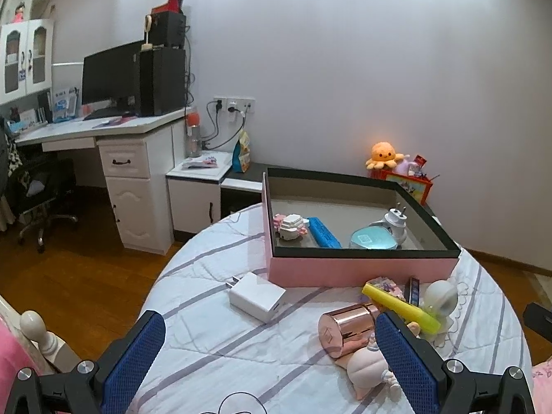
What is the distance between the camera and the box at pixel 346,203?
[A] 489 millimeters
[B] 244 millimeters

A

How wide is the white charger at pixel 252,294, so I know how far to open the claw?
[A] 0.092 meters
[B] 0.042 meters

B

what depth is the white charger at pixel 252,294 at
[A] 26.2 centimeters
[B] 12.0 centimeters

A

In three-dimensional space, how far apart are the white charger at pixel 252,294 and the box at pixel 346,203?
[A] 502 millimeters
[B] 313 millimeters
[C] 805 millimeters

B

